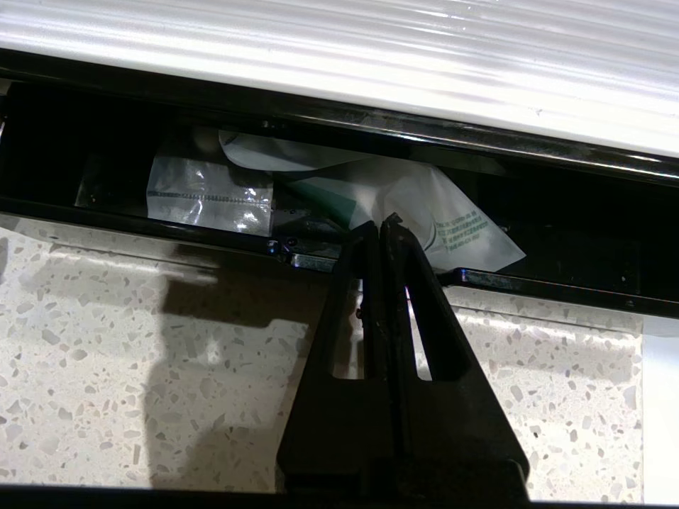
> For this image, is the camera closer to point <59, 84> or not, when compared with point <262, 212>?
yes
> How far does point <576, 152> lie from the point of view of this shot? Tell me briefly.
The depth is 0.107 meters.
> Work out how far point <650, 107> is from the camera's viewpoint. Tell me briefly.
I'd estimate 0.111 meters.
> From point <262, 212>, how far is point <93, 399>? Tell me briefly.
Just about 0.086 meters.
> Would you say point <93, 399> is behind point <503, 28>, depth-wise, from the camera's view?
yes
> i need the depth for point <26, 213>
Tell me briefly.
0.110 meters from the camera.
